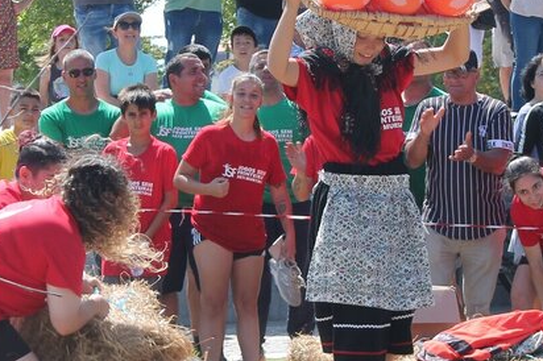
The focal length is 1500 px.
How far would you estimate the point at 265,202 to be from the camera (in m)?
11.0

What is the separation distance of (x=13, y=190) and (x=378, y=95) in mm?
1971

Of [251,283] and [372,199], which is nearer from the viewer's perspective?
[372,199]

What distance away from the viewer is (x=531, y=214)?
30.8 feet

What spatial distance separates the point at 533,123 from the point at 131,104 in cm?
291

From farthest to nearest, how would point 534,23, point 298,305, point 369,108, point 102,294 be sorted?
point 534,23, point 298,305, point 102,294, point 369,108

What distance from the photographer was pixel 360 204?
6.00 metres

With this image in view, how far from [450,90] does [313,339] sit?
233 cm

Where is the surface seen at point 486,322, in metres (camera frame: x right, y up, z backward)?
(1.17, -0.77, -8.08)

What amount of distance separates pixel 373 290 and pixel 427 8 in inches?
44.8

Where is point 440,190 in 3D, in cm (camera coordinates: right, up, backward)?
(112, -7, -987)

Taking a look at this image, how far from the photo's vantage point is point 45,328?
6667mm

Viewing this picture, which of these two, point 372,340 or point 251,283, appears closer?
point 372,340

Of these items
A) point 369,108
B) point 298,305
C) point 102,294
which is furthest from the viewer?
point 298,305

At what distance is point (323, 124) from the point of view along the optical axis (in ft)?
19.8

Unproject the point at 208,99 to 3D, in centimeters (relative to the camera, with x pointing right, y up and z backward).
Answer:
(-49, 64, -1188)

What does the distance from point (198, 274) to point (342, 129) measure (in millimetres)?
4027

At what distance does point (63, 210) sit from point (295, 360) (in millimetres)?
2404

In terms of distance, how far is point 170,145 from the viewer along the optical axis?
416 inches

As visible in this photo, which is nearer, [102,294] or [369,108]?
[369,108]

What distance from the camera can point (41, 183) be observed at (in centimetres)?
690

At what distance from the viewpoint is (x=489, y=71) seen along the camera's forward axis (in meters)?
38.0

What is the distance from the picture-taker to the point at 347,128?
19.6ft
